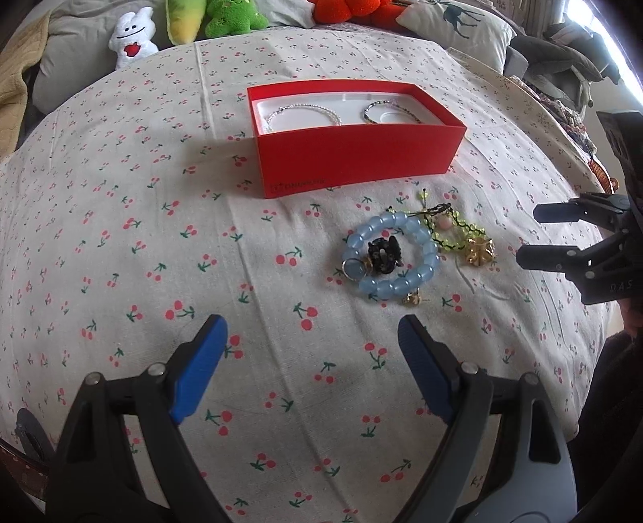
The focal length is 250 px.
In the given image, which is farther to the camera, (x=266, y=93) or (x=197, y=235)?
(x=266, y=93)

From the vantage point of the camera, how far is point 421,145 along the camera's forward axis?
0.566 feet

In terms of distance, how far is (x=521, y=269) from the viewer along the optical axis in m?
0.15

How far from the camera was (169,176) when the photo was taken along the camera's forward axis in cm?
18.1

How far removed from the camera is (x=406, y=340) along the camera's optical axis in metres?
0.10

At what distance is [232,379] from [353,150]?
166 millimetres

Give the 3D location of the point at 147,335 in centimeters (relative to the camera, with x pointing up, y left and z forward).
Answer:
(-5.0, 9.9, 12.1)

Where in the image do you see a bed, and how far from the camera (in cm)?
(121, 250), 14.3 cm

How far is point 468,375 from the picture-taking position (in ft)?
0.20

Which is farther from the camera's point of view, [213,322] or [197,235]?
[197,235]

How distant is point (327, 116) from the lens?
0.19 metres

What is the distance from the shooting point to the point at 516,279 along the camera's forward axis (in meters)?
0.15

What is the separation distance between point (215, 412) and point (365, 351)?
0.09m

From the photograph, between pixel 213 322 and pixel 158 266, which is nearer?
pixel 213 322

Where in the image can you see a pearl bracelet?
(306, 111)

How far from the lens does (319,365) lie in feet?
0.40

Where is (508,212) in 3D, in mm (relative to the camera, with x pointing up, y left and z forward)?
(43, -208, 197)

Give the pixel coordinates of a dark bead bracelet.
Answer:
(388,111)

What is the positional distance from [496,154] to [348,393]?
33.8cm

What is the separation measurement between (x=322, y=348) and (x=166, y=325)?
0.306 ft

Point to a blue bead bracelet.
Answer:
(424,272)

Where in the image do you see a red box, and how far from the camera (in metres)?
(354,147), 0.163 metres
